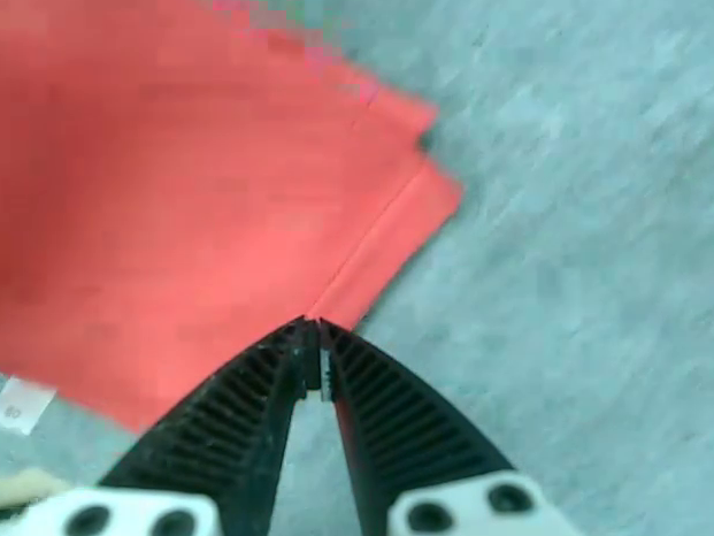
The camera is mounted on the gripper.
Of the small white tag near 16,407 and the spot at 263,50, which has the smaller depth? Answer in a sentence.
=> In the depth comparison of the small white tag near 16,407 and the spot at 263,50, the closer one is the spot at 263,50.
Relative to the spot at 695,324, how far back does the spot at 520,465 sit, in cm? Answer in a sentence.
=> Along the optical axis, the spot at 520,465 is offset behind the spot at 695,324 by 4.0 centimetres.
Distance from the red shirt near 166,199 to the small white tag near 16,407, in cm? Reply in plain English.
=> Straight-line distance, the small white tag near 16,407 to the red shirt near 166,199: 12.9 centimetres.
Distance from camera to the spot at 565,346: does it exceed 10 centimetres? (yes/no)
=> Yes.
